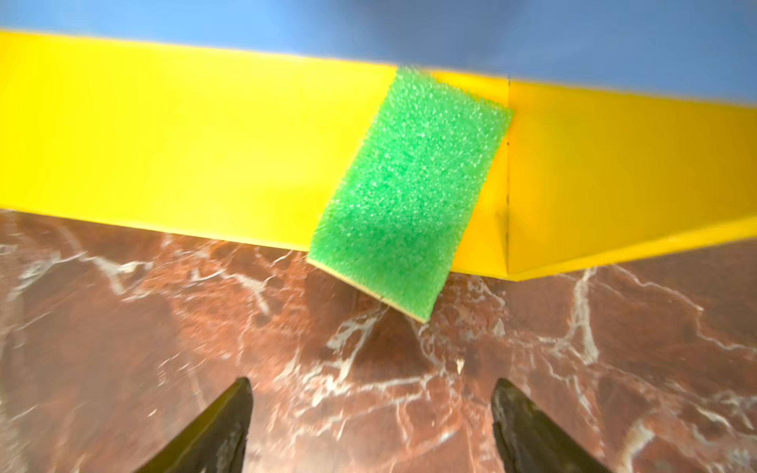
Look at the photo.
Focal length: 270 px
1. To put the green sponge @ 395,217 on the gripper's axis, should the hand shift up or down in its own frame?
Move the gripper up.
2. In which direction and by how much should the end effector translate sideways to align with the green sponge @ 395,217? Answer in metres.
0.012 m right or so.
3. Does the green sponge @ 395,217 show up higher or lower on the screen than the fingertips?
The green sponge @ 395,217 is higher in the photo.
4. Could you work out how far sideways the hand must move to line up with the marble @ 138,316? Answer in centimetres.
Just about 13.6 cm left.
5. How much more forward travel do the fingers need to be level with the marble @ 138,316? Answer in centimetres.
5.6 cm ahead.
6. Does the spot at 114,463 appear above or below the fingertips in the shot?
The spot at 114,463 appears below the fingertips in the shot.
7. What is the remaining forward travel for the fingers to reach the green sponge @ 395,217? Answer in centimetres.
Around 6.2 cm forward.
